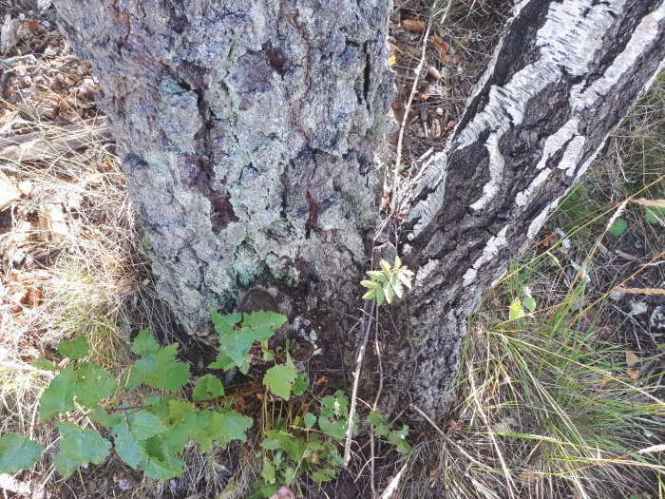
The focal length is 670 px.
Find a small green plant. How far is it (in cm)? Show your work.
Pixel: (388, 281)
Opposite edges: (363, 297), (409, 270)
Size in the image = sqrt((409 - 363)^2 + (297 - 270)^2) = 53 px
Real size ≈ 5.0 cm
Distance from the camera = focal length * real size / size in the image = 670 * 5.0 / 53 = 63.2 cm
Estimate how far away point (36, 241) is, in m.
0.909
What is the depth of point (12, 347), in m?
0.835
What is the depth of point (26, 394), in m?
0.816
